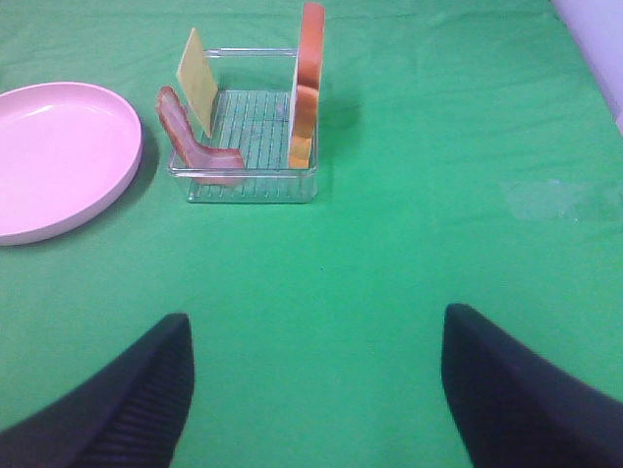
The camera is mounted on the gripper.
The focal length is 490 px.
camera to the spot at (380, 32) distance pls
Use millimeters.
The spot at (380, 32) sits about 628mm away.
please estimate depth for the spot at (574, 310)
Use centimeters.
Maybe 39cm.
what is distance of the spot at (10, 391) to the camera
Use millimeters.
Depth: 360mm.
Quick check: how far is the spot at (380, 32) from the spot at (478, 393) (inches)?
I get 24in.
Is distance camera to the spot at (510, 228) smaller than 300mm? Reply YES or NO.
NO
